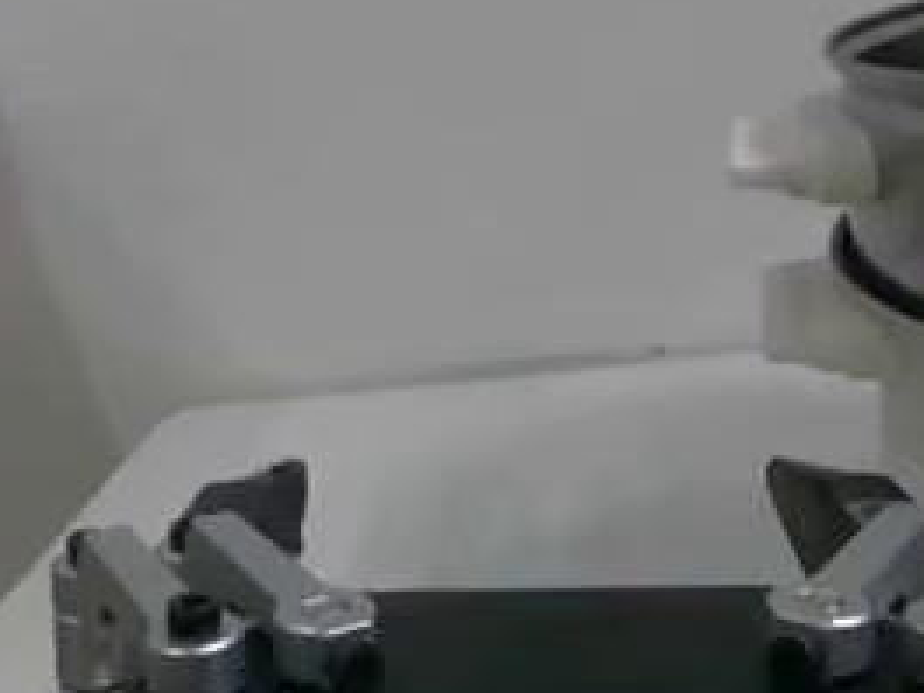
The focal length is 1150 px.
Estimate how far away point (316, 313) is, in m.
0.73
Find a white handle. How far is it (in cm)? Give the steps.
Location: (799, 155)
Edge pixels: (733, 148), (873, 148)
Size in the image = 873 − 733 = 140 px
True size ≈ 4.6 cm
Depth = focal length × true size ÷ size in the image = 1150 × 4.6 ÷ 140 = 37.8 cm
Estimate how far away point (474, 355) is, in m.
0.72
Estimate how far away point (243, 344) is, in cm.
73.9
